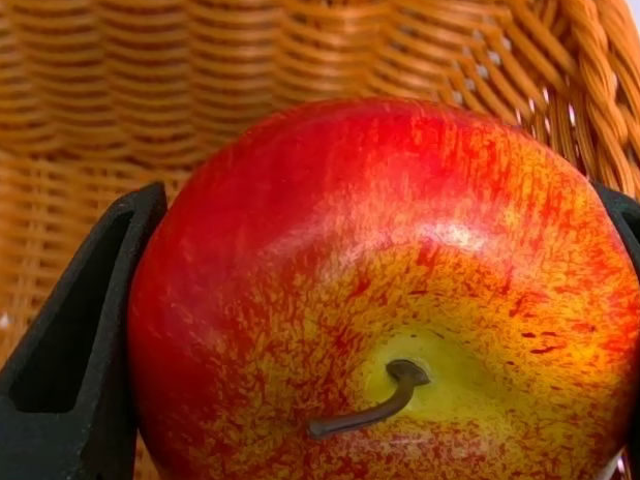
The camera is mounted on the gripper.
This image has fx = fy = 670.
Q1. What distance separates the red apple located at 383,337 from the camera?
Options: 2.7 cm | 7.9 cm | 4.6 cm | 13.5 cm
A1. 7.9 cm

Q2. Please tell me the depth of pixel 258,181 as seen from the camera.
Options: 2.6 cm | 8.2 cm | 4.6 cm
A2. 8.2 cm

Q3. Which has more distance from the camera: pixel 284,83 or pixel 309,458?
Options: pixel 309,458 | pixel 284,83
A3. pixel 284,83

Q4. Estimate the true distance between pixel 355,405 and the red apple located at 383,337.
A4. 0.9 cm

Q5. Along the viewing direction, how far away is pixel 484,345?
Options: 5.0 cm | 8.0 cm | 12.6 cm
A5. 8.0 cm

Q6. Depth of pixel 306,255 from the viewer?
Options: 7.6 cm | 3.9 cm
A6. 7.6 cm

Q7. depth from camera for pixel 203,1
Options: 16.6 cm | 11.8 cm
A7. 16.6 cm

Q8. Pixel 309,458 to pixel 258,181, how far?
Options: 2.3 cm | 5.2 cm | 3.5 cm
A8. 3.5 cm

